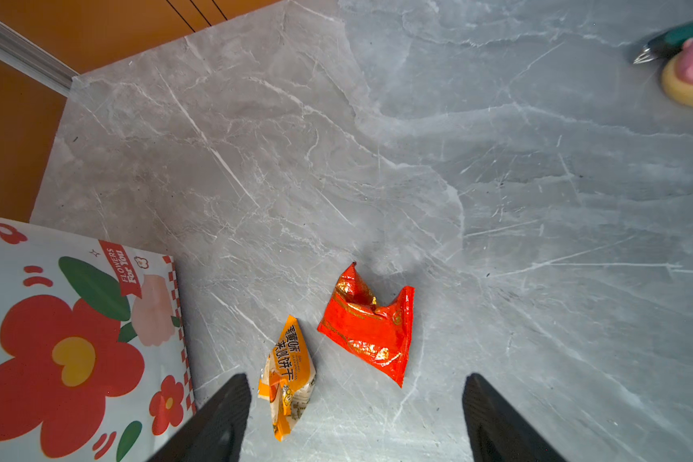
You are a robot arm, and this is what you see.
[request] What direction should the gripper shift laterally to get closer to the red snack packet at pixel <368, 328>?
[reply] right
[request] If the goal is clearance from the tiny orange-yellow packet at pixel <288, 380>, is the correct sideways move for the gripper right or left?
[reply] right
